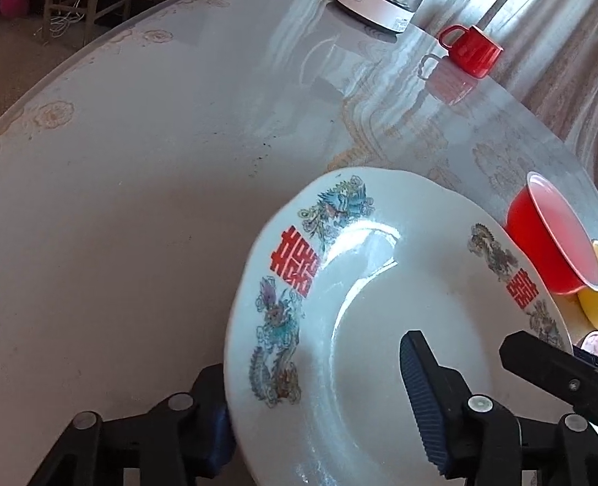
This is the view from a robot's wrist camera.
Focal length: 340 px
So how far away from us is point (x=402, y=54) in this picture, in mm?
411

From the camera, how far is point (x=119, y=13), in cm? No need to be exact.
143

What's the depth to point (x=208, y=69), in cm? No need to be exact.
22

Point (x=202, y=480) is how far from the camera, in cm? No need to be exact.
9

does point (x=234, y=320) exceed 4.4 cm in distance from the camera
yes

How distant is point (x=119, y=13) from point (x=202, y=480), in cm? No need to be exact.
222

